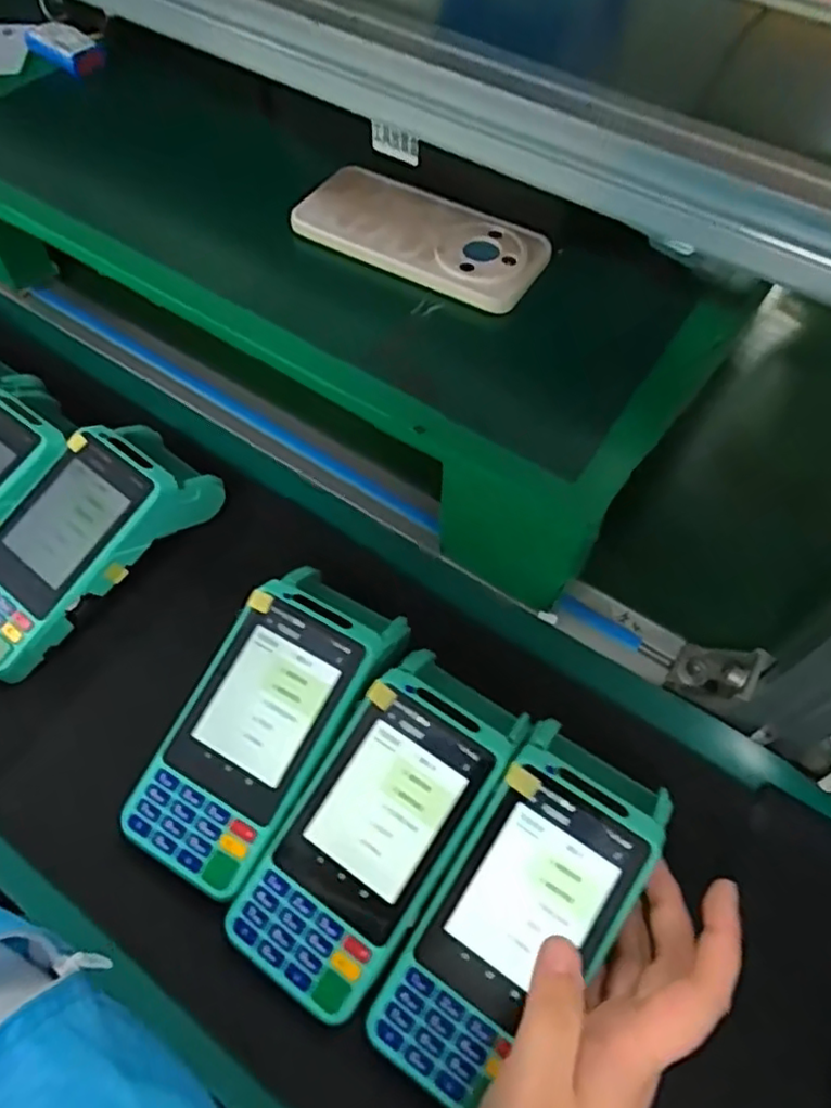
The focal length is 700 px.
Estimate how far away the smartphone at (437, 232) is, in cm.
46.4
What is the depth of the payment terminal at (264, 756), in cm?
38.0
